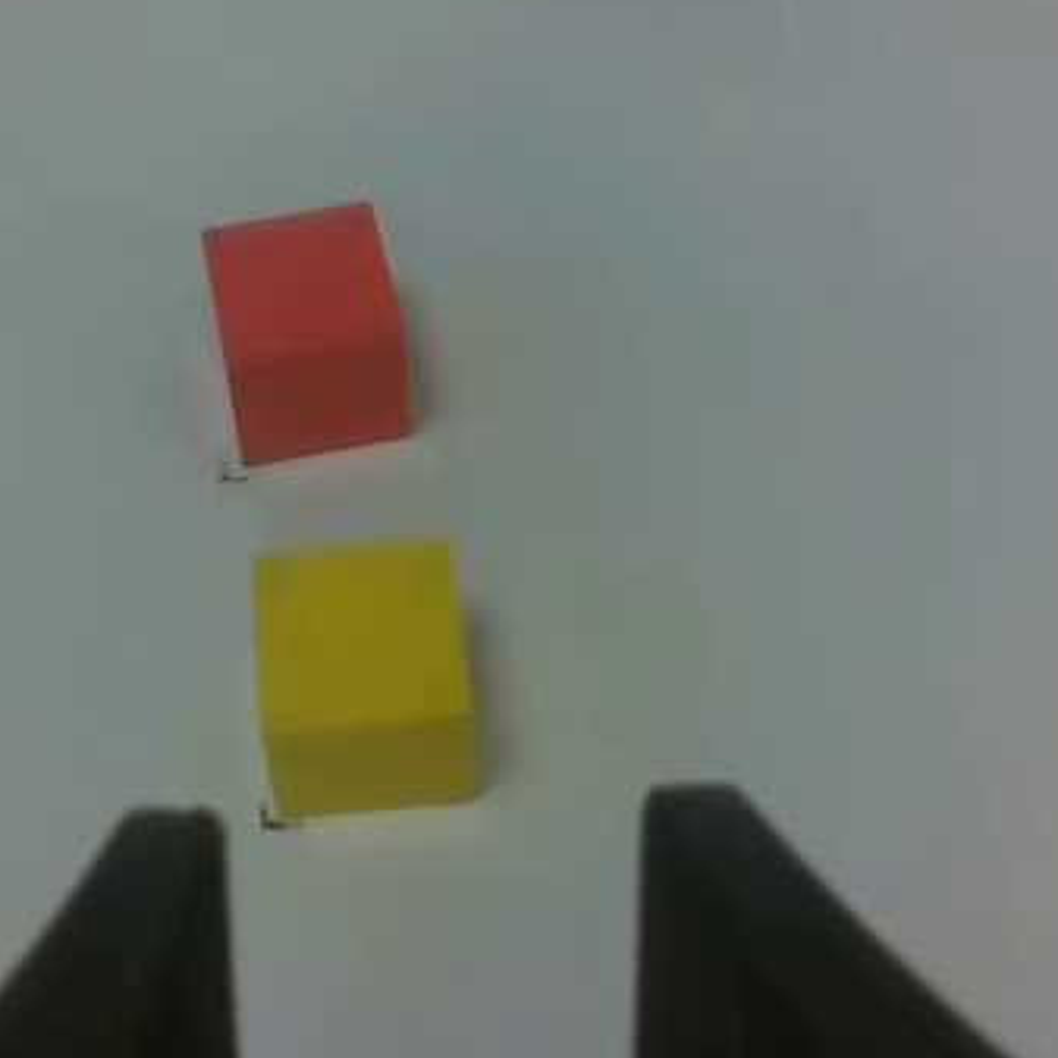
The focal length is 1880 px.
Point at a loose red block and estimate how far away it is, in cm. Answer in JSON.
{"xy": [309, 328], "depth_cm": 41.3}
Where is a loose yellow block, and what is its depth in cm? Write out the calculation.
Pixel: (365, 673)
Opposite edges: (350, 543), (380, 811)
Size in the image = √((380 − 350)² + (811 − 543)²) = 270 px
Physical size ≈ 5.4 cm
Depth = focal length × physical size ÷ size in the image = 1880 × 5.4 ÷ 270 = 37.6 cm
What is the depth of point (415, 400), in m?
0.449
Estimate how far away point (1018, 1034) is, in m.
0.343
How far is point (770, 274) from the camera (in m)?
0.463
